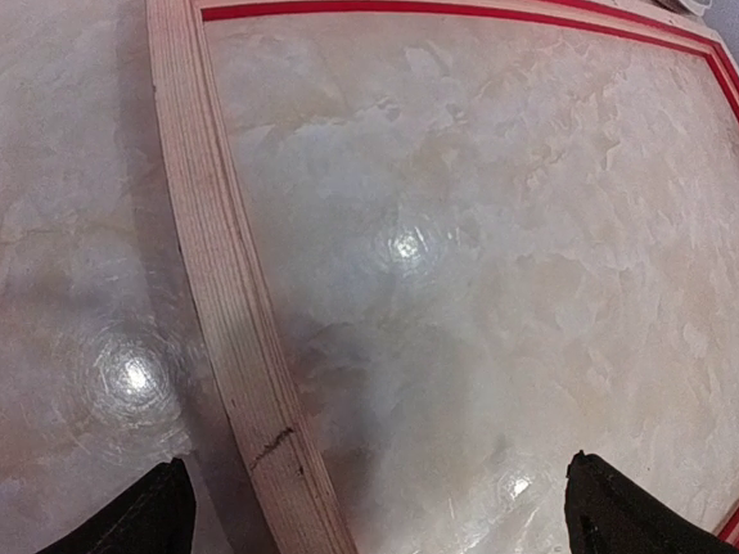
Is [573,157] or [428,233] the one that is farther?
[573,157]

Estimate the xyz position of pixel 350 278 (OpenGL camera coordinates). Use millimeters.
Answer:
(-6, 0, -134)

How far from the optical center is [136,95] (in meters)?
0.125

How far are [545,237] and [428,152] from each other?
55mm

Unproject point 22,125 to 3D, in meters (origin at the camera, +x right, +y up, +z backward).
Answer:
(-0.111, 0.047, -0.109)

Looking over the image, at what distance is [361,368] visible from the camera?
12.9 cm

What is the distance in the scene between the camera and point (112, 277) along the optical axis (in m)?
0.111

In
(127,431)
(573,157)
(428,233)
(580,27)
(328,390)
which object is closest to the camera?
(127,431)

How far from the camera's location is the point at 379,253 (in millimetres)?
139

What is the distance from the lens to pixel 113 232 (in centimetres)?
11.4

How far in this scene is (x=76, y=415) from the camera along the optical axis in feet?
0.328

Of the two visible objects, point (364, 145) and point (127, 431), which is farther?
point (364, 145)

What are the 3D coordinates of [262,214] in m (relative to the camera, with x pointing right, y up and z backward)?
(-0.031, 0.018, -0.130)

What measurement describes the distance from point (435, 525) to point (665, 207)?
7.43 inches

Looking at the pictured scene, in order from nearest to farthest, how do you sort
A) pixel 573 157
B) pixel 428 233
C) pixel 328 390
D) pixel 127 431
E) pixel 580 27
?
pixel 127 431, pixel 328 390, pixel 428 233, pixel 573 157, pixel 580 27

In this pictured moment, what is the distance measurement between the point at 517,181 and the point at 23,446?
187mm

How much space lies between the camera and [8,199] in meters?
0.104

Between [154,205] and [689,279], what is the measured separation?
9.42 inches

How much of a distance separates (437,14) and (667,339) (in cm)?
18.0

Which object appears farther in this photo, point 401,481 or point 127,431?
point 401,481

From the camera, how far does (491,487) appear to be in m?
0.133

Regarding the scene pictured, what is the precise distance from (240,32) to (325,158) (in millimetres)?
59

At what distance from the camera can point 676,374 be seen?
175 mm
